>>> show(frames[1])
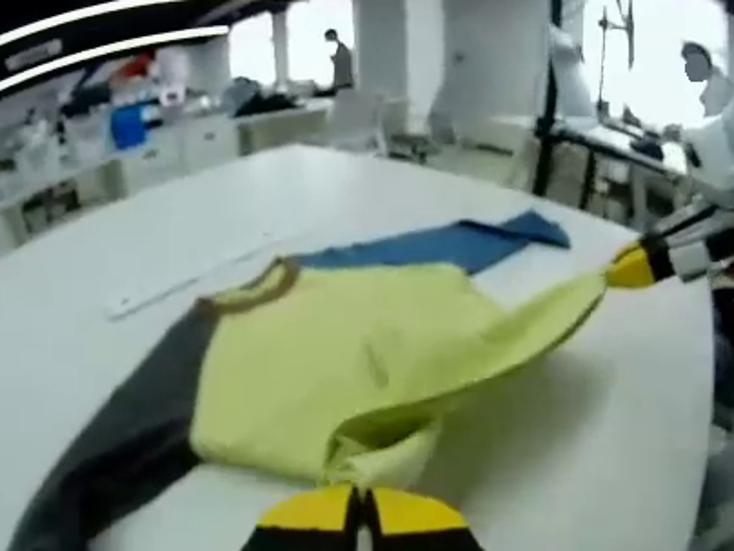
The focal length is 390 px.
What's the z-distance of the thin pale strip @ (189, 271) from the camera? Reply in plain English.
Its depth is about 47.2 centimetres.

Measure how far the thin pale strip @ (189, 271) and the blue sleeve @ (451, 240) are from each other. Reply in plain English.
I'd say 35.5 centimetres.

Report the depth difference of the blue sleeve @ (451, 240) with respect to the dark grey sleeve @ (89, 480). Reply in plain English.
My estimate is 33.7 centimetres.

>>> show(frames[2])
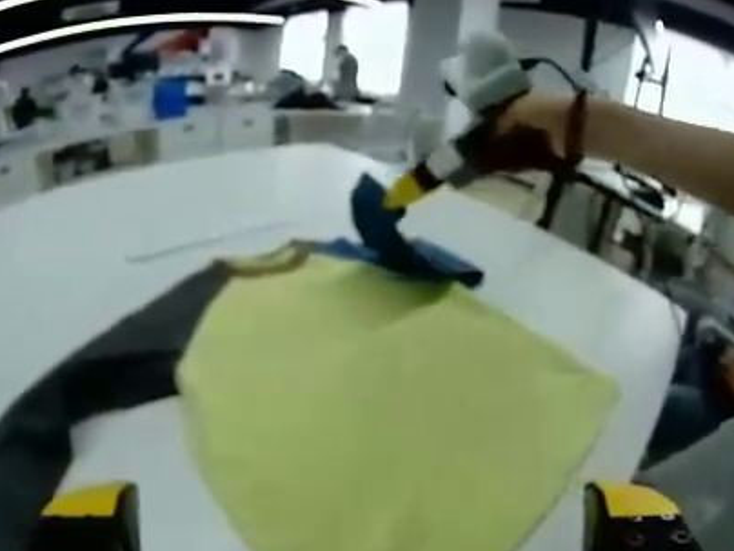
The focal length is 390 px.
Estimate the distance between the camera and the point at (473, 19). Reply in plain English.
Estimated at 338.3 centimetres.

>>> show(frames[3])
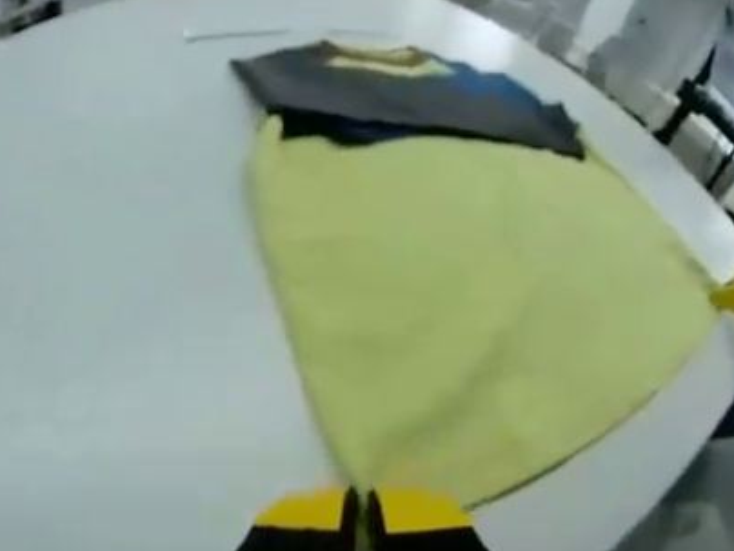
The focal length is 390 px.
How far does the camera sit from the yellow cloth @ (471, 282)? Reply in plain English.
18.5 centimetres from the camera.

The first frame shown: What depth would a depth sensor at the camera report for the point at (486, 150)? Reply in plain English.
I'd say 453.9 centimetres.

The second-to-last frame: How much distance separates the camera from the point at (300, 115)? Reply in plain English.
I'd estimate 255.1 centimetres.

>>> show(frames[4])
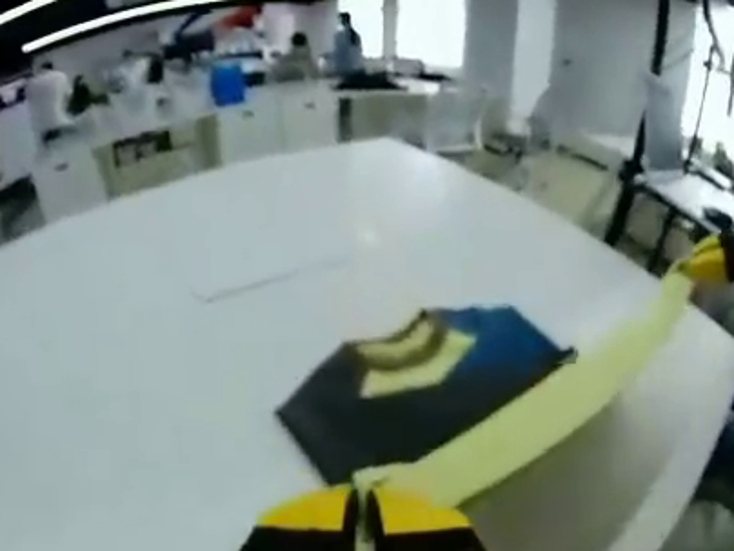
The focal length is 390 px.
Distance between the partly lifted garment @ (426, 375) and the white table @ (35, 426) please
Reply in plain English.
Approximately 49.3 centimetres.

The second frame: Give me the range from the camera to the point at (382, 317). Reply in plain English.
About 40.6 centimetres from the camera.

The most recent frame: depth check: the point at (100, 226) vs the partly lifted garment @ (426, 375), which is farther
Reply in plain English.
Looks like the point at (100, 226).

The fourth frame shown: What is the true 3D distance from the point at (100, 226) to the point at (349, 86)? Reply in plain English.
I'd say 223.6 centimetres.

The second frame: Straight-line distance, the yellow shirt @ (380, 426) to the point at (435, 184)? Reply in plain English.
Roughly 21.2 centimetres in a straight line.

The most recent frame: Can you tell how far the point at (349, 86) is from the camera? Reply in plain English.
Roughly 254.0 centimetres from the viewpoint.

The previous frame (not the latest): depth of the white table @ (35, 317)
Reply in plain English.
Depth: 13.2 centimetres.

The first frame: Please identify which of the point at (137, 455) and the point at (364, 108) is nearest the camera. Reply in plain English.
The point at (137, 455) is closer.

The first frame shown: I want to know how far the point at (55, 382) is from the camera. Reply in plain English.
The depth is 28.8 centimetres.

